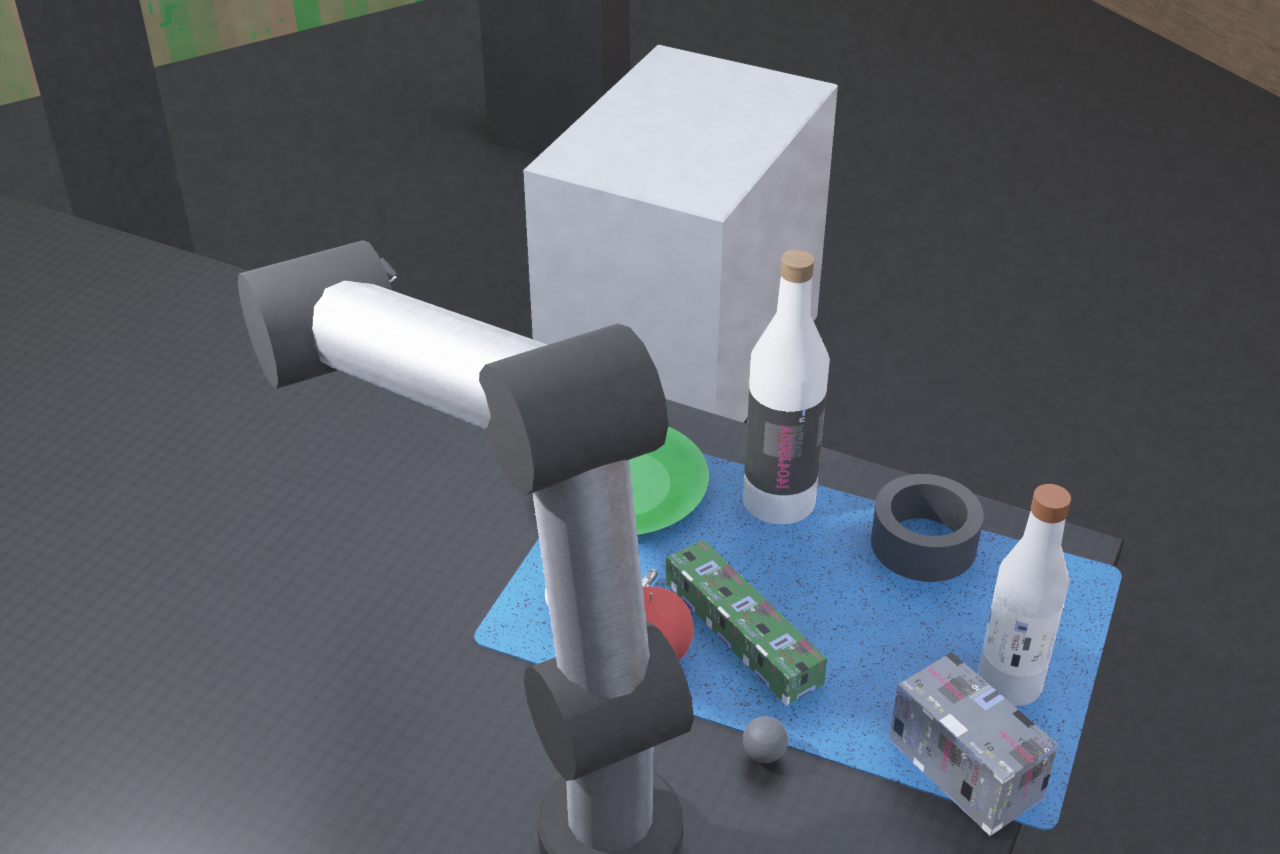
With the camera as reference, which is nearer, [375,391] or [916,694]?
[916,694]

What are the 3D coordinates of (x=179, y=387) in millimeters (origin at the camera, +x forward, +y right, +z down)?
(1778, -526, -45)

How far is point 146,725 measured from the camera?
1403mm

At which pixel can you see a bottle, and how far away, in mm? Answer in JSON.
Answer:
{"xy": [786, 403], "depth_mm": 1499}

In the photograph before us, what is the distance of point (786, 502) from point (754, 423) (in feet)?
0.321

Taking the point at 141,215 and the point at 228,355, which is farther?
the point at 141,215

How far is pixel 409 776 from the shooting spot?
1.359 m

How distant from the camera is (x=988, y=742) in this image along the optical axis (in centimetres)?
129.0

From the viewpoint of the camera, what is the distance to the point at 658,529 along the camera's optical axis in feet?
5.158

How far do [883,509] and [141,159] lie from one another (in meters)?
1.913

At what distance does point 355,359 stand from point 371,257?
0.094m

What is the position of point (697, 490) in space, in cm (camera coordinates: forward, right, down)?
(162.0, 6.0, 6.6)

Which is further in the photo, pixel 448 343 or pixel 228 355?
pixel 228 355

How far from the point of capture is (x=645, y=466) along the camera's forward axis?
5.459 ft

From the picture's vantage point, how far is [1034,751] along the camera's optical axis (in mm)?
1283

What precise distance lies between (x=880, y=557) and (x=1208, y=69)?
3.265m

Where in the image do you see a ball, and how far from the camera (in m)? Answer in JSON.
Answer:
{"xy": [765, 739], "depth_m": 1.343}

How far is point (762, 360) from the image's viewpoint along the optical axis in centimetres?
149.1

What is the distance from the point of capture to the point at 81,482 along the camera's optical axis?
1.654m
